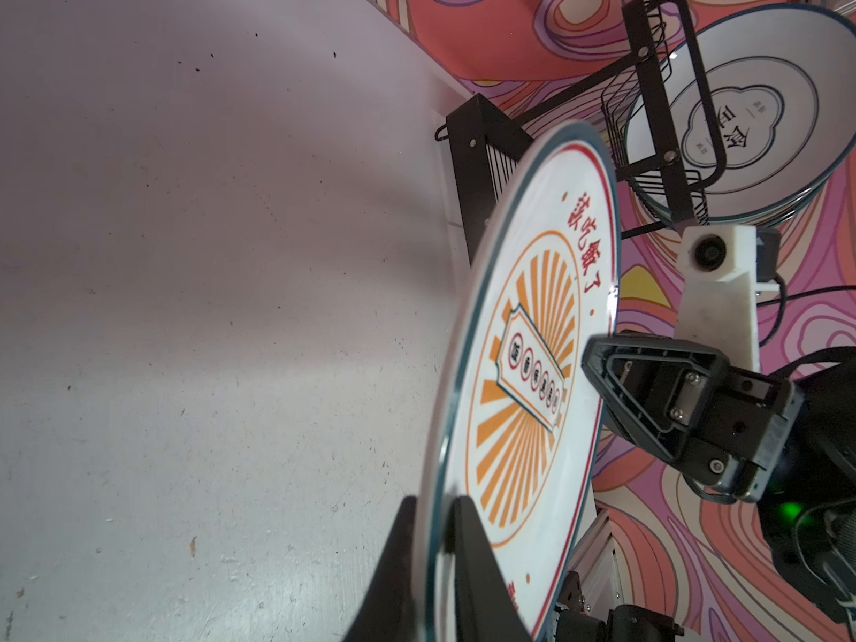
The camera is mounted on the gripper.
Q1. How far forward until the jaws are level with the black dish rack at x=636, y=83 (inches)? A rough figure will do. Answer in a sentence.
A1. Along the gripper's pointing direction, the black dish rack at x=636, y=83 lies ahead of the fingertips by 14 inches.

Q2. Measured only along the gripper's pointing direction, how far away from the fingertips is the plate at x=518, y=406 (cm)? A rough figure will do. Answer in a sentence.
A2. For the fingertips to be even with the plate at x=518, y=406, the arm must advance 4 centimeters.

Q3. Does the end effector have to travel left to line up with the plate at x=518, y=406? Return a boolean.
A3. false

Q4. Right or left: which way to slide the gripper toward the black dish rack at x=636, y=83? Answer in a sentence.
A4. The side of the gripper that the black dish rack at x=636, y=83 is on is the right.

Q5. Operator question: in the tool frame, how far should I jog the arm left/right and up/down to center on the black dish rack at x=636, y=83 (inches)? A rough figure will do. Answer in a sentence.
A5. Aligning the claw with the black dish rack at x=636, y=83 in the gripper's frame takes 8 inches to the right and 5 inches up.

